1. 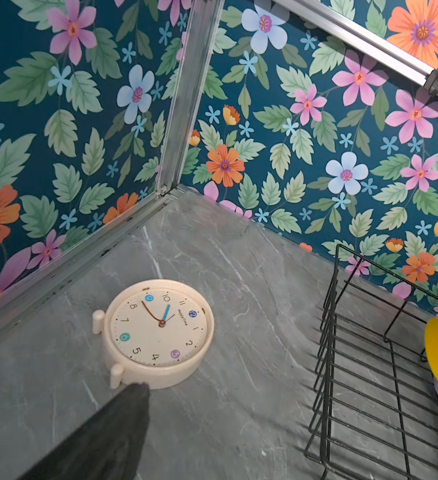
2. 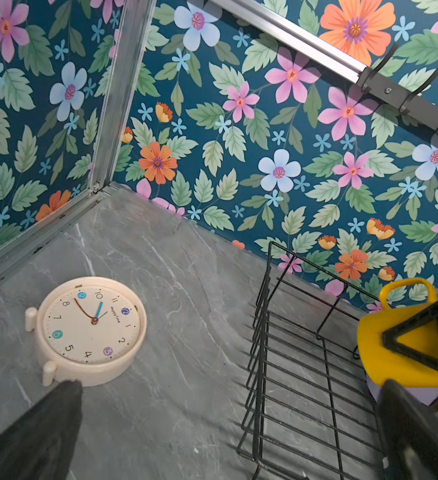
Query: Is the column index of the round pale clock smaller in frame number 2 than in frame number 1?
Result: yes
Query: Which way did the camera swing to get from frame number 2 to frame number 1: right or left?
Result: left
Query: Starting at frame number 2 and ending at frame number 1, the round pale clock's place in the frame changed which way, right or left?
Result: right
